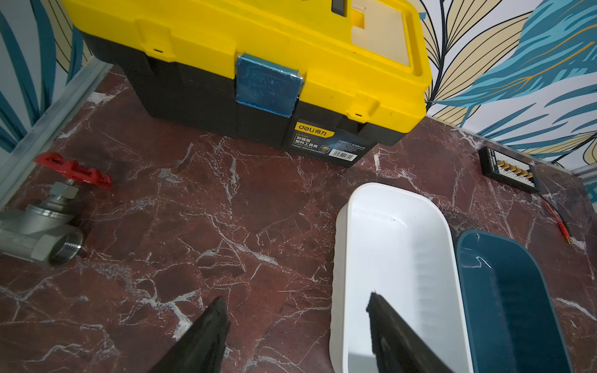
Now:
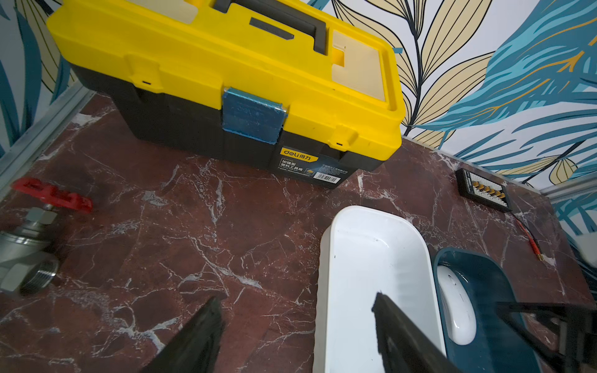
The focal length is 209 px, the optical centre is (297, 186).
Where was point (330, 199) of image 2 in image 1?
[345, 178]
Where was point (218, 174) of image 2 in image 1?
[232, 152]
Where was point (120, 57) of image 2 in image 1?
[130, 22]
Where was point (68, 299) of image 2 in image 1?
[94, 271]
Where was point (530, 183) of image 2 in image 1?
[560, 163]
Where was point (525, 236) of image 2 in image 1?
[554, 218]
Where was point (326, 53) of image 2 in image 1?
[344, 15]
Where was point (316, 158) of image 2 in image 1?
[332, 134]
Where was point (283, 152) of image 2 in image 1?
[297, 127]
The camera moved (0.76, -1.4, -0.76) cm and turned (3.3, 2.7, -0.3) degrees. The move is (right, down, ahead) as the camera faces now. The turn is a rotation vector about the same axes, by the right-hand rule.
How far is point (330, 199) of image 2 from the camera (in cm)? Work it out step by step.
In image 1: (345, 178)
Lens distortion: small
With the camera's turn undone = (345, 178) rotated by (-3.3, -2.7, 0.3) degrees = (335, 190)
Parallax in y = 190 - 199 = -9 px, too small to triangulate
Depth ≈ 37.8 cm
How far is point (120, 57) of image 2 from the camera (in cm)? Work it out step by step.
In image 1: (130, 22)
Lens distortion: small, but non-square pixels can throw off triangulation
Depth ≈ 18.3 cm
